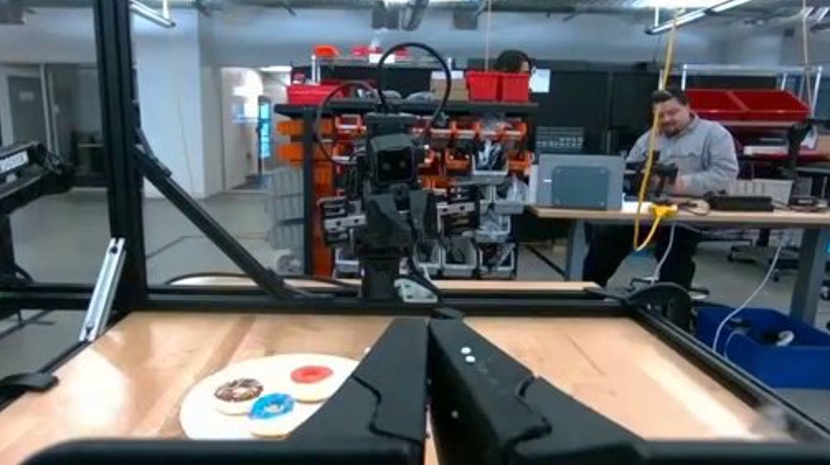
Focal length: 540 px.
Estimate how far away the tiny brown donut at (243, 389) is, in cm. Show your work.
Real size ~ 4.1 cm
Opposite edges: (216, 389), (261, 389)
Size in pixels = 261 - 216 = 45 px
Depth = focal length * real size / size in pixels = 540 * 4.1 / 45 = 49.2 cm
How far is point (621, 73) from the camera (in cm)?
409.5
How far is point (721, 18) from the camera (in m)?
4.711
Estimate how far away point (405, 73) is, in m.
2.829
